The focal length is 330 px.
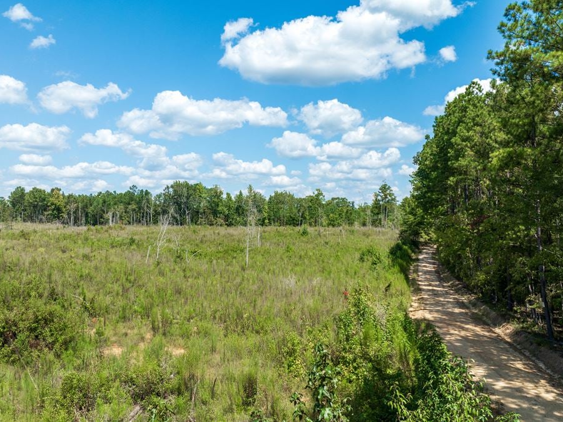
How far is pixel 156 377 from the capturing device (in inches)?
311

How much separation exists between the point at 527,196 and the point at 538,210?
38.2 inches

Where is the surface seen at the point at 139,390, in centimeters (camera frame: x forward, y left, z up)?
(779, 326, -414)

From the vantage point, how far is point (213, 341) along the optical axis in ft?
35.9

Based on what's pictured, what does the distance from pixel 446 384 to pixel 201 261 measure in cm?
2199

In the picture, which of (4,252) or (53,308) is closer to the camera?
(53,308)

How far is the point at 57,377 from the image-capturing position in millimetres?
8361

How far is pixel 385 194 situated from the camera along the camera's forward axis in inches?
2416

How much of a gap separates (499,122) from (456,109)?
470 inches

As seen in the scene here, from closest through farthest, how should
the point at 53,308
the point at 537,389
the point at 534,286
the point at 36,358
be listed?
1. the point at 537,389
2. the point at 36,358
3. the point at 53,308
4. the point at 534,286

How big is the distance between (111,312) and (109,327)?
1.59m

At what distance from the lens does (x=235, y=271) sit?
870 inches

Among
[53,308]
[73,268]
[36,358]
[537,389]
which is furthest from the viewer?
[73,268]

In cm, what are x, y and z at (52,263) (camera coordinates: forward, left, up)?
(1868, 1247, -288)

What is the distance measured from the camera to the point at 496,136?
45.8ft

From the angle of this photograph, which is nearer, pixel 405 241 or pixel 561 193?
pixel 561 193

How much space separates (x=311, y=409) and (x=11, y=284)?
1316 centimetres

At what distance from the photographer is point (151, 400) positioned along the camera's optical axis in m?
7.10

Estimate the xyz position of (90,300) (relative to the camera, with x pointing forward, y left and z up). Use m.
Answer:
(13.95, 7.79, -3.67)

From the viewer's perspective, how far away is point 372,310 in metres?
11.7

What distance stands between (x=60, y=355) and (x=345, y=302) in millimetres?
10350

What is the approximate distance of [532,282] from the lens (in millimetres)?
13897

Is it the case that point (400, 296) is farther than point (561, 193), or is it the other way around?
point (400, 296)
